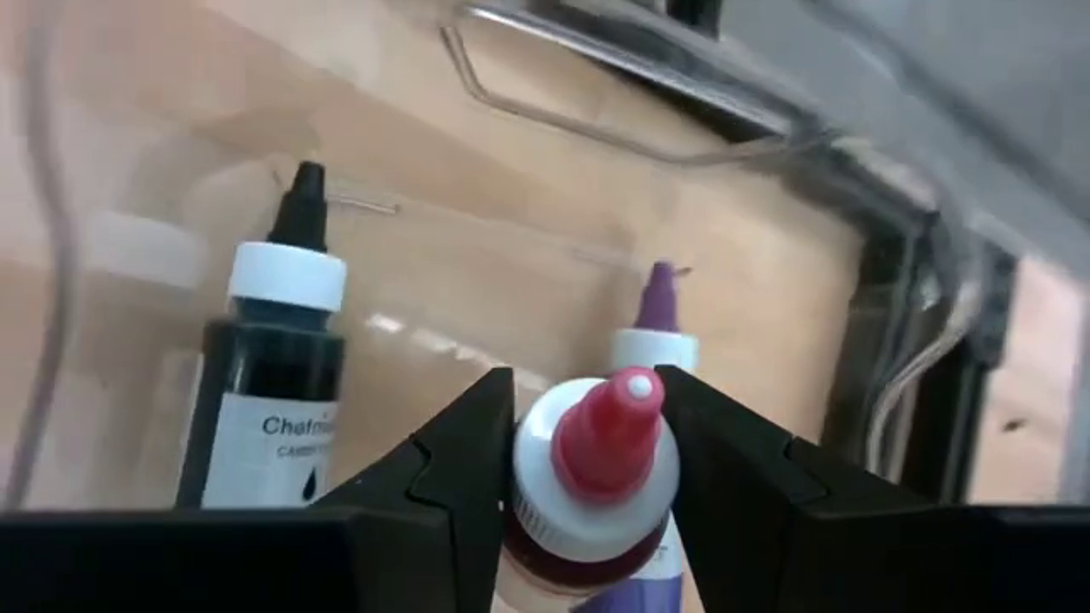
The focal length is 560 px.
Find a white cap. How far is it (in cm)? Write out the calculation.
Position in the image: (281, 273)
Opposite edges: (233, 267), (344, 284)
Apparent size = sqrt((344 - 233)^2 + (284 - 267)^2) = 112 px
Real size: about 2.8 cm
Depth = focal length * real size / apparent size = 560 * 2.8 / 112 = 14.0 cm
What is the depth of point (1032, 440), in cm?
29.8
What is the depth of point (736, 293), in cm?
23.2
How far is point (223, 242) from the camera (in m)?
0.16
